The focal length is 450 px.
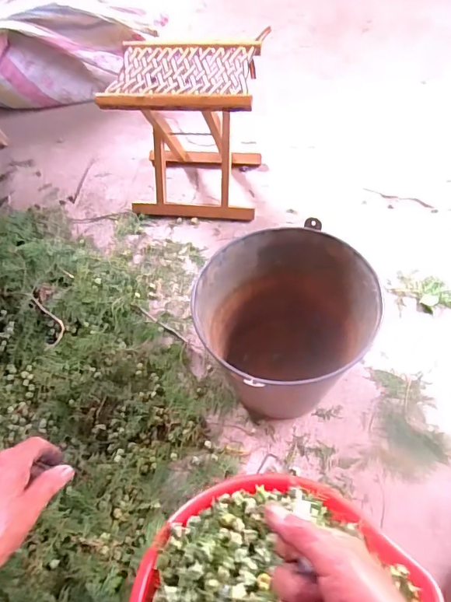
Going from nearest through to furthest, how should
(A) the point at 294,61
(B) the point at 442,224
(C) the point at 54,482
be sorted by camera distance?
1. (C) the point at 54,482
2. (B) the point at 442,224
3. (A) the point at 294,61

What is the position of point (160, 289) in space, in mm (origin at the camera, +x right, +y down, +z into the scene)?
(-151, -26, 1042)

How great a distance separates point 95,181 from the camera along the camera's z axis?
4.274 feet

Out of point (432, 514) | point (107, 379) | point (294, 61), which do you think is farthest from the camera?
point (294, 61)

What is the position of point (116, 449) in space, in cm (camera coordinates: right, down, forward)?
(-20.2, 27.4, 82.8)

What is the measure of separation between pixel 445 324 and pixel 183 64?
811 mm

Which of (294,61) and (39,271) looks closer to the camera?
(39,271)

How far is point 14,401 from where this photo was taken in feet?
2.893

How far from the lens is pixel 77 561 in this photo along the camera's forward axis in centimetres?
69.6

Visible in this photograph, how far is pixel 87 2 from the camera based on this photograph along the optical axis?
1426 mm

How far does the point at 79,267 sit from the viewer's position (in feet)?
3.433

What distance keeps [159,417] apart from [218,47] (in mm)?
820

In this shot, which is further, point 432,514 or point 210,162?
point 210,162

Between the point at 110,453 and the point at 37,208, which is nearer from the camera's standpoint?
the point at 110,453

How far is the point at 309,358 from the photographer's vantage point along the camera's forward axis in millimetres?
907

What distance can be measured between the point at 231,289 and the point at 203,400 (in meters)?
0.228

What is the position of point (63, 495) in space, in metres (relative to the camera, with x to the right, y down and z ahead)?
(-0.274, 0.328, 0.758)

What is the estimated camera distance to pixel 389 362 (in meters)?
0.903

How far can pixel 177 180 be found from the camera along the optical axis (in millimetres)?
1257

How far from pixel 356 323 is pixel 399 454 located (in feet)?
0.833

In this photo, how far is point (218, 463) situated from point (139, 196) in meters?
0.757

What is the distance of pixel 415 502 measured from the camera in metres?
0.760

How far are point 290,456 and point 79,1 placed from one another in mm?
1487
